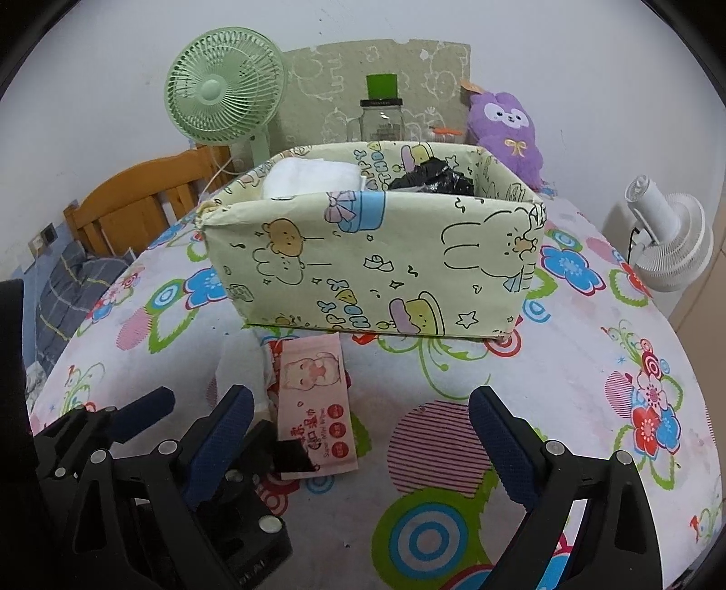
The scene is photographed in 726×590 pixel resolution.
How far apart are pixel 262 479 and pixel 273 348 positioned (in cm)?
9.1

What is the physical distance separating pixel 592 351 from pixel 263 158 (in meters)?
0.572

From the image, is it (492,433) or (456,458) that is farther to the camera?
(456,458)

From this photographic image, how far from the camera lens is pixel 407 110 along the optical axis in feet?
1.531

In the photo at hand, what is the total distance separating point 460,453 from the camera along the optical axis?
0.410ft

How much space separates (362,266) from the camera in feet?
0.475

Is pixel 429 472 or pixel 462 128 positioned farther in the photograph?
pixel 462 128

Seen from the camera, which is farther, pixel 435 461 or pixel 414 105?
pixel 414 105

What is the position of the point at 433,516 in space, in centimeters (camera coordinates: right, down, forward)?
(3.4, 9.7, 10.3)

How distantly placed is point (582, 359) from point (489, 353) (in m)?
0.078

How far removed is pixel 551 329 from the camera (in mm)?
176

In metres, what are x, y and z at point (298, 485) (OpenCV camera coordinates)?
(-0.032, 0.089, 0.120)

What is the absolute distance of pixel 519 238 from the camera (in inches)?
4.53

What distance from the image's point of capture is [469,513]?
0.101 metres

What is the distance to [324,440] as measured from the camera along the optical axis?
0.130m

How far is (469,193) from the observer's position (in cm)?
20.8

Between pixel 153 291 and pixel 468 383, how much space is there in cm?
32.8

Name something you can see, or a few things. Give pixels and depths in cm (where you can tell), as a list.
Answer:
- purple plush toy (508, 132): 36.5 cm
- white folded cloth (313, 177): 17.2 cm
- white fan (667, 245)
- green desk fan (227, 95): 28.6 cm
- yellow-green cartoon-print box (377, 268): 14.4 cm
